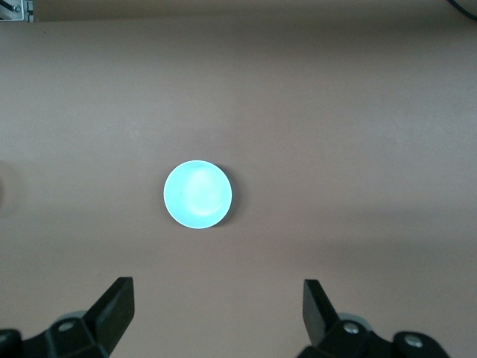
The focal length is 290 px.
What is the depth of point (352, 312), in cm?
53.5
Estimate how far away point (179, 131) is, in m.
0.542
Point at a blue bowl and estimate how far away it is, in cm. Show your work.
Pixel: (197, 193)
Opposite edges: (163, 194), (232, 194)
Span in the image = 232 - 163 = 69 px
True span ~ 12.3 cm
Distance from the camera = focal length * true span / span in the image = 290 * 12.3 / 69 = 51.7 cm
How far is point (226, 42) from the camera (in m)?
0.525
